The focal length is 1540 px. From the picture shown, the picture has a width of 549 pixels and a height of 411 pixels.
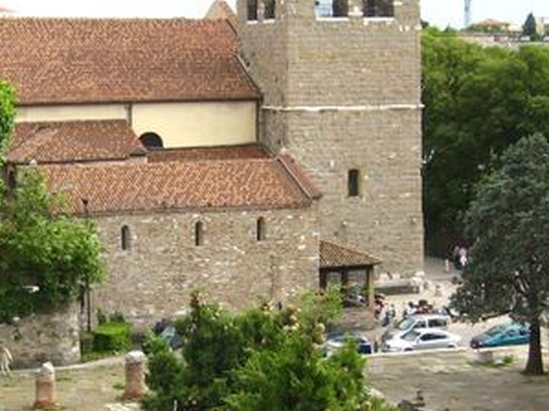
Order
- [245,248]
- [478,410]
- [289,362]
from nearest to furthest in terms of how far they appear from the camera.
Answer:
[289,362], [478,410], [245,248]

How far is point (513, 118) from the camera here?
58.7 m

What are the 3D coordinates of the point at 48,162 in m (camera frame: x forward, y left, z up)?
(44.40, 6.51, 1.24)

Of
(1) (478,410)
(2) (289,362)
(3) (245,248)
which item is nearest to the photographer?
(2) (289,362)

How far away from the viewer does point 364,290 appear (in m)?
46.1

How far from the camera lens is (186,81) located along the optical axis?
48.9 metres

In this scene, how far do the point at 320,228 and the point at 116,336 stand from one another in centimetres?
930

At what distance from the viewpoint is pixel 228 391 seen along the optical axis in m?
21.7

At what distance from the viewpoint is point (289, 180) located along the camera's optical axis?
44903 millimetres

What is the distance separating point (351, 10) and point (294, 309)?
95.9 feet

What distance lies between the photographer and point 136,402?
120 ft

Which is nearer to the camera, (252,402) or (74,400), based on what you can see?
(252,402)

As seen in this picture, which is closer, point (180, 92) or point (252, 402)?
point (252, 402)

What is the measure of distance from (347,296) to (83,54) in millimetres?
11506

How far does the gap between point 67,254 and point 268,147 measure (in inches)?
454

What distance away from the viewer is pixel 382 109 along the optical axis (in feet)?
163

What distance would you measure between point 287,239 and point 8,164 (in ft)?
27.2

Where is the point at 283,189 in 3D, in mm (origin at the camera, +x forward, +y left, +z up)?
(44522, -263, 450)

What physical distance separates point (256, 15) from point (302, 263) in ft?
32.1

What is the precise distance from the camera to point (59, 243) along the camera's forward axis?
3981 cm

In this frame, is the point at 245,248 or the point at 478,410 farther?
the point at 245,248

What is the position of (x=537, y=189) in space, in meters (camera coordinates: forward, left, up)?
(37.91, -6.42, 0.38)

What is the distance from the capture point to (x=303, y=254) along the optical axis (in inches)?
1762
